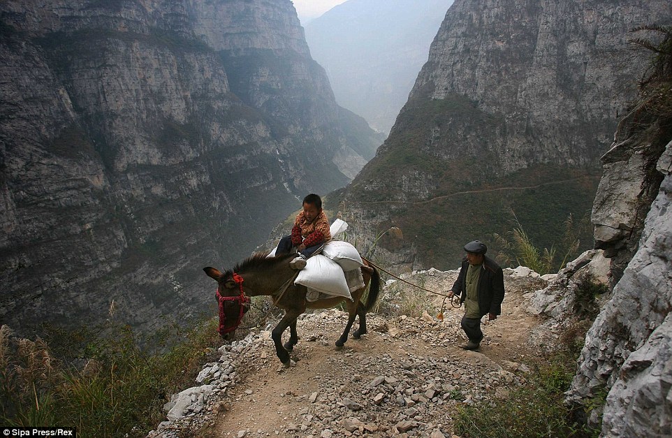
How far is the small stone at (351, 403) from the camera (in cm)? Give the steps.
Endpoints: (342, 400), (360, 409)
Physical size ≈ 24.9 cm
Size in the image = sqrt((360 - 342)^2 + (409 - 400)^2) = 20 px
Focal length ≈ 340 px
Depth = focal length * physical size / size in the image = 340 * 24.9 / 20 = 423.3 cm
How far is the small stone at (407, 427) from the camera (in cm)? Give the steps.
Endpoints: (397, 430), (416, 422)
Physical size ≈ 22.2 cm
Size in the image = sqrt((416 - 397)^2 + (430 - 422)^2) = 21 px
Depth = focal length * physical size / size in the image = 340 * 22.2 / 21 = 359.4 cm
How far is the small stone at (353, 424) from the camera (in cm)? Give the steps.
Endpoints: (343, 424), (362, 424)
Physical size ≈ 22.1 cm
Size in the image = 362 - 343 = 19 px
Depth = focal length * physical size / size in the image = 340 * 22.1 / 19 = 395.5 cm
